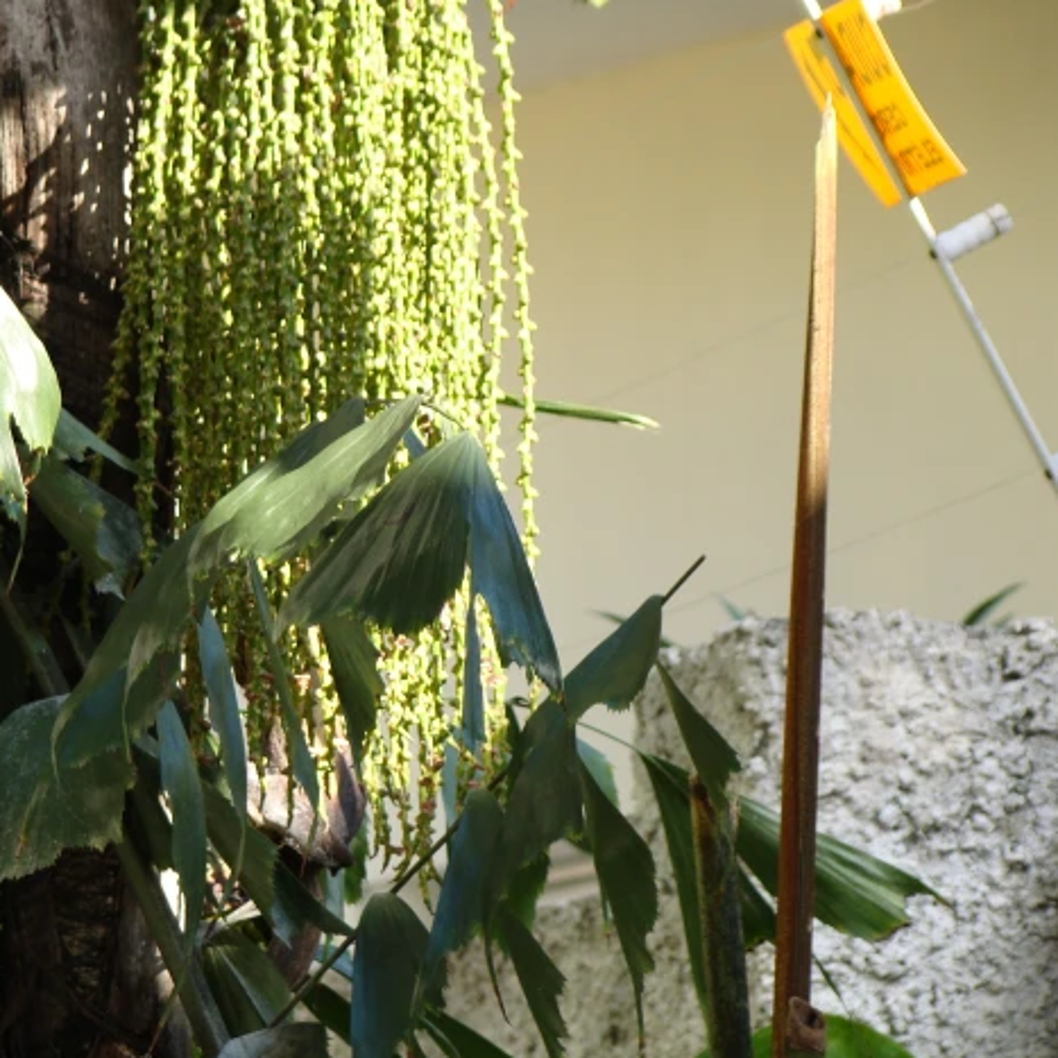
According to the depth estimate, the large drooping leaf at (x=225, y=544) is 2.74 metres from the camera.
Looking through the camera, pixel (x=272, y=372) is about 3.09 metres away.
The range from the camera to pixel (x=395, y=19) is 3.21 metres.
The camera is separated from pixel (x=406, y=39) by 3.19 metres.
